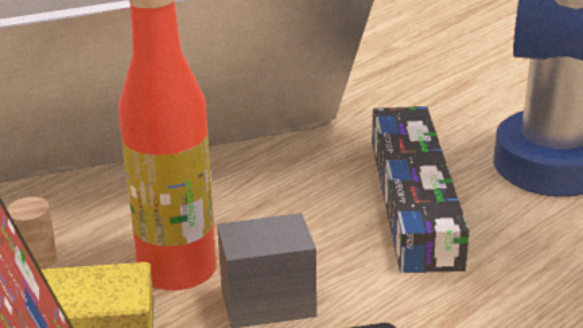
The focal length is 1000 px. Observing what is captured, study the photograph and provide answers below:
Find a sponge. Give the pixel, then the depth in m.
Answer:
(107,304), 0.656 m

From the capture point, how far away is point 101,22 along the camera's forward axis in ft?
2.32

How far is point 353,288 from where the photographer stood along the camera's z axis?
0.72m

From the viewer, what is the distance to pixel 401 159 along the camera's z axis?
806 mm

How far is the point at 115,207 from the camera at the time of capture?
2.684 feet

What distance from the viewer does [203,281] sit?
2.397 feet

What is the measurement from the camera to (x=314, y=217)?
0.80m

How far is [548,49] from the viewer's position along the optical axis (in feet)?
2.54

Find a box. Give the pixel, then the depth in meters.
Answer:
(418, 192), 0.764 meters

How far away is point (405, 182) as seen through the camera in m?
0.78

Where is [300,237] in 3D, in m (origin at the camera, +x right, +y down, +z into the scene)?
(0.006, 0.050, 0.678)

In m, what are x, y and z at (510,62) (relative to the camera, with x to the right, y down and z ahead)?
(0.220, -0.102, 1.036)

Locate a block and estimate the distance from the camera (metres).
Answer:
(267, 270), 0.668 metres
